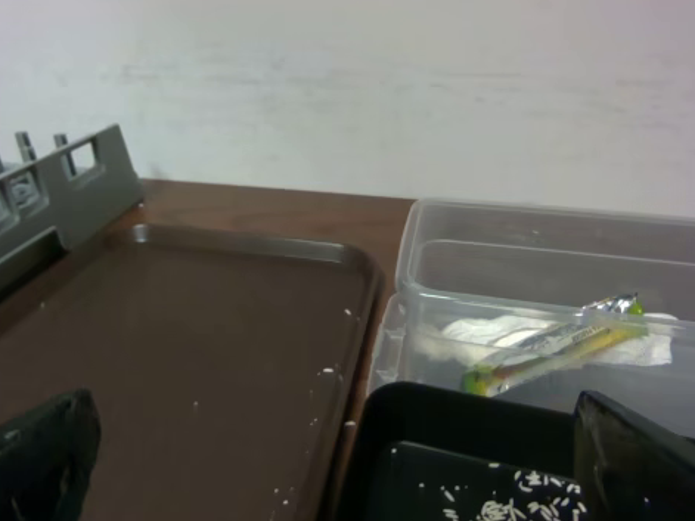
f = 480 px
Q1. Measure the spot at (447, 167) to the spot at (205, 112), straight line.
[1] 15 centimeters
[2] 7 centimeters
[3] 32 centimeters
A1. 3

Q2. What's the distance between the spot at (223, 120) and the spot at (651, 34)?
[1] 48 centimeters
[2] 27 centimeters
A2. 1

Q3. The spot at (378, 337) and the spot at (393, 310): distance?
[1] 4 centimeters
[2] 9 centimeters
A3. 1

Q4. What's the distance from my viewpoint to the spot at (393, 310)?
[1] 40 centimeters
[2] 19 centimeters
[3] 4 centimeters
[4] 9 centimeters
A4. 1

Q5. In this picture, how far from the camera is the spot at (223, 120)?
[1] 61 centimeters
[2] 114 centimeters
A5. 1

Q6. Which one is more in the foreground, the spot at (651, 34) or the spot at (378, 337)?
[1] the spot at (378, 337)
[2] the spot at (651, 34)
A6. 1

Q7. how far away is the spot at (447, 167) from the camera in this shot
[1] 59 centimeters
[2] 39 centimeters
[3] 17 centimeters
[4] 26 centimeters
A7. 1

